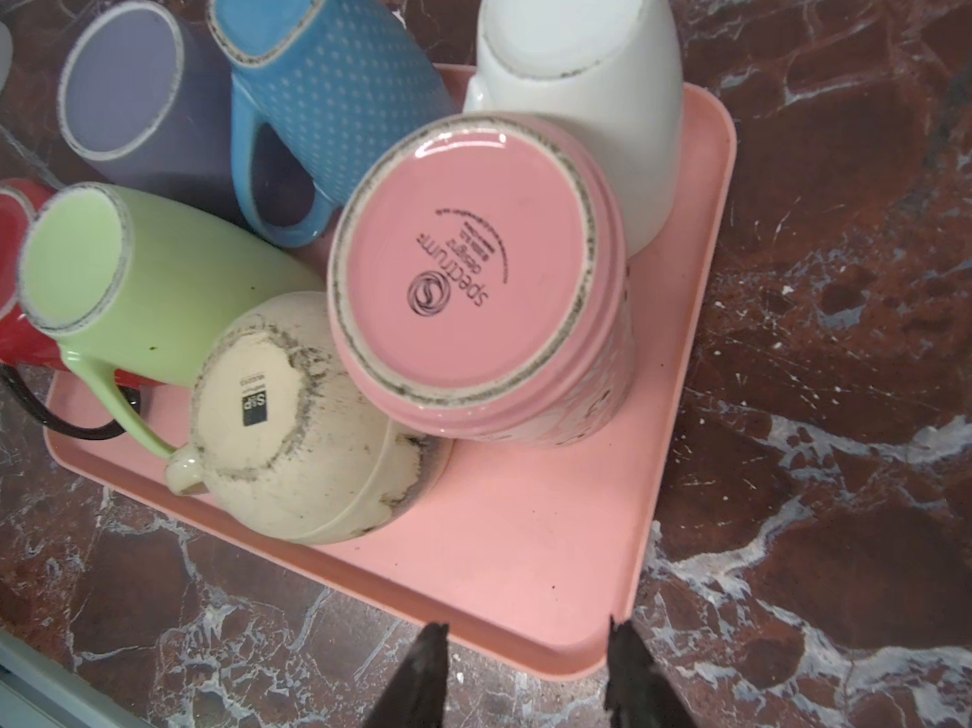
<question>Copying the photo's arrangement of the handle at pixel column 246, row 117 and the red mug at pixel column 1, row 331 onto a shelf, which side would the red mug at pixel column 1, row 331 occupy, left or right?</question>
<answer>left</answer>
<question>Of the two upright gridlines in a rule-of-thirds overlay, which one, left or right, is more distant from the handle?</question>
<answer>right</answer>
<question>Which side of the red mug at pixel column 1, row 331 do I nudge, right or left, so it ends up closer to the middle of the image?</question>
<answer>left</answer>
